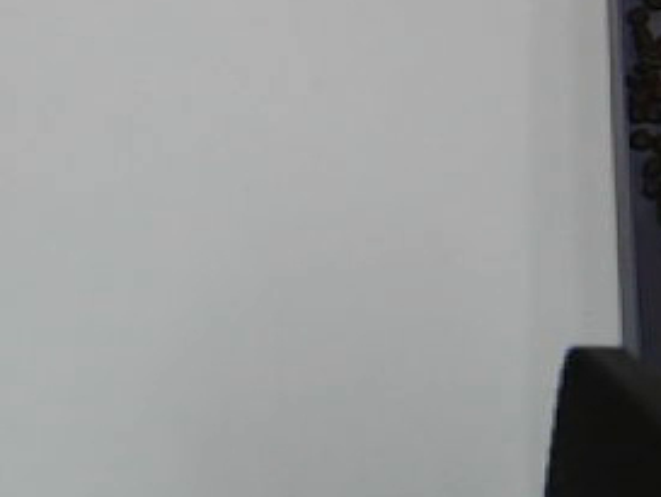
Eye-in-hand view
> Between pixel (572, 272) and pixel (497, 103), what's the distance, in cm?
The Euclidean distance from pixel (572, 272) to pixel (497, 103) measures 8cm.
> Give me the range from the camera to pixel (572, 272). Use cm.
Along the camera's viewing axis, pixel (572, 272) is 45cm out.
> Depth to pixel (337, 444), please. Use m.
The distance between the lens and pixel (337, 444) is 0.41m.
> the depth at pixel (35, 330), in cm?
Pixel (35, 330) sits 43cm from the camera.
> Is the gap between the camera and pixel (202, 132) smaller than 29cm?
no
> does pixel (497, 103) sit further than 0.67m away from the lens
no
